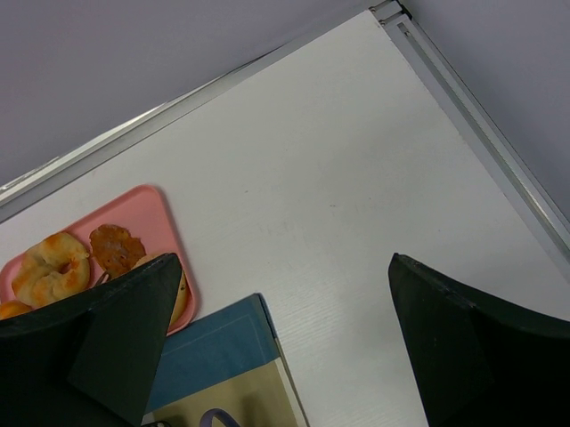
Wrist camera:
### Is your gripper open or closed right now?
It is open.

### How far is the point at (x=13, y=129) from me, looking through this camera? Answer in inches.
roughly 19.7 inches

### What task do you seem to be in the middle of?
I seem to be handling or sorting items on a table, possibly the food-like pieces on the pink tray, though the exact task isn't clear.

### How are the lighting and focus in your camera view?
The scene is somewhat dim with soft, even lighting, and the table and items on it are reasonably in focus.

